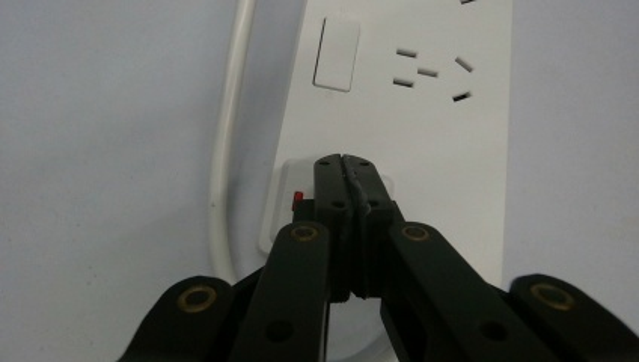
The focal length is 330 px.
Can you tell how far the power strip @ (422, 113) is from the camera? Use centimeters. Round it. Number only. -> 12
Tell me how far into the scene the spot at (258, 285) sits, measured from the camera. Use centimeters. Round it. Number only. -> 6
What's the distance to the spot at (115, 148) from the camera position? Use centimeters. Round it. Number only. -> 13
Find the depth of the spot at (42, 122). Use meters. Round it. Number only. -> 0.13
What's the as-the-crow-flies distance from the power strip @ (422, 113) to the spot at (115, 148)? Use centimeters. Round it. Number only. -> 12
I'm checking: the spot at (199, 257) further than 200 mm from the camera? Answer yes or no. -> no
